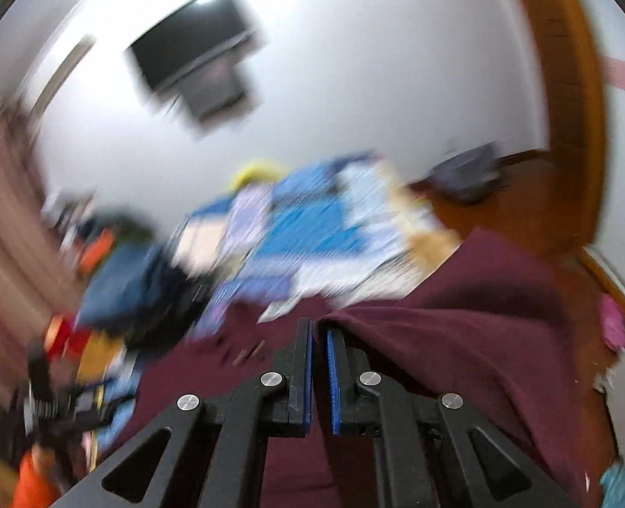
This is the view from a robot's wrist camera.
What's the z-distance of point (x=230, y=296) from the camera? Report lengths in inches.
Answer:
21.0 in from the camera.
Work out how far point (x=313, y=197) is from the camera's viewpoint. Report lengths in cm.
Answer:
About 79.4 cm from the camera.
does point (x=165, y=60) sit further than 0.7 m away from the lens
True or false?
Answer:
true
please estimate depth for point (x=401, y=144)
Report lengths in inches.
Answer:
I'd estimate 58.2 in.
